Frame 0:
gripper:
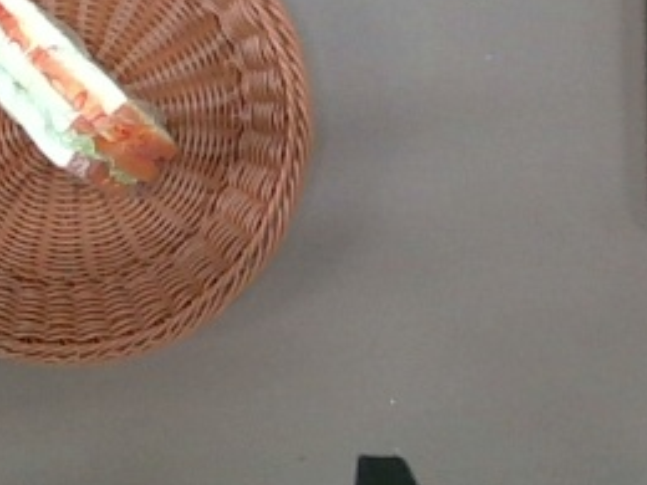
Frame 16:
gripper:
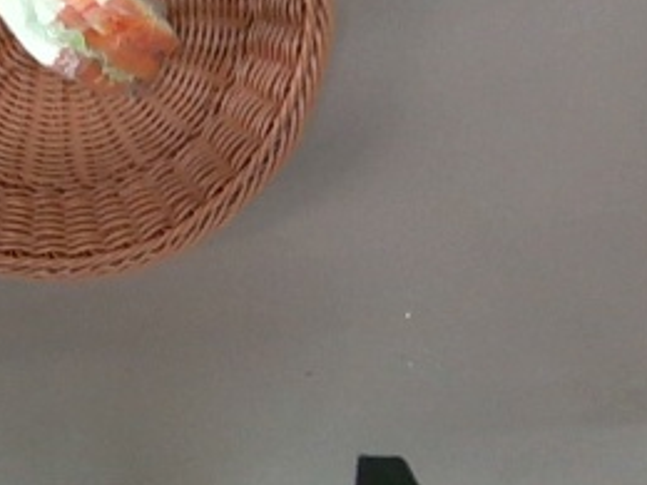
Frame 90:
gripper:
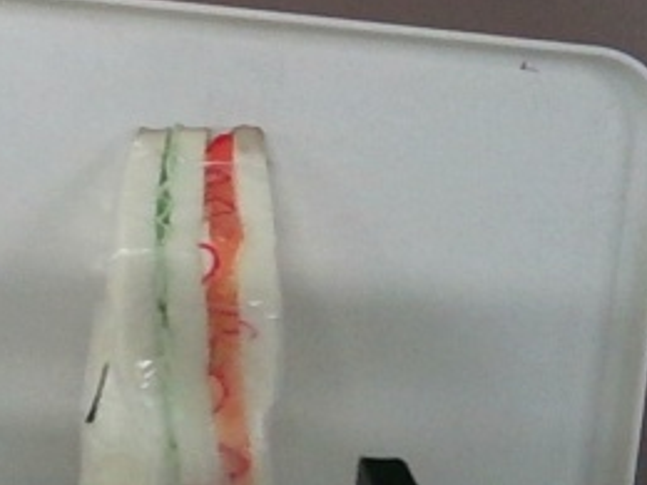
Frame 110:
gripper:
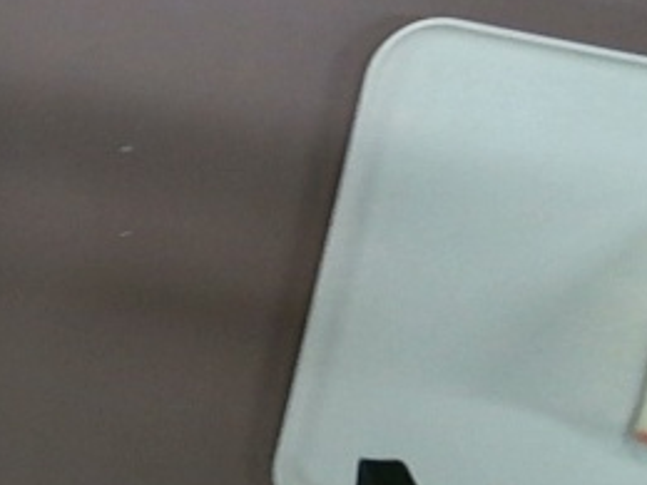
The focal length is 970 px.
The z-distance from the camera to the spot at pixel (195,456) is 51 cm.
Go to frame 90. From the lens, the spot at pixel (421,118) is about 36 cm away.
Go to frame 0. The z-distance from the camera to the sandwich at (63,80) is 47 cm.
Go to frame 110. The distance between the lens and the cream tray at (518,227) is 49 cm.
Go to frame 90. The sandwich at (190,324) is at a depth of 30 cm.
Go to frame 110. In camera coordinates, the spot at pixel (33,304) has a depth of 47 cm.
